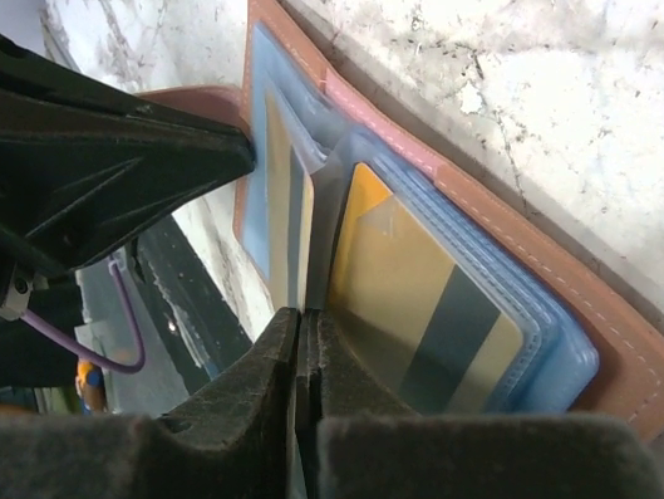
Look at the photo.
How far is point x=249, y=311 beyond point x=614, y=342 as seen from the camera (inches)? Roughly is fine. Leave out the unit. 6
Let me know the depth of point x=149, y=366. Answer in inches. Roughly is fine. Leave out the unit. 19
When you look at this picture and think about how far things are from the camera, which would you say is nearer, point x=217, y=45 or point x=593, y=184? point x=593, y=184
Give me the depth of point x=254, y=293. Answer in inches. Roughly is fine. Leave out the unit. 9
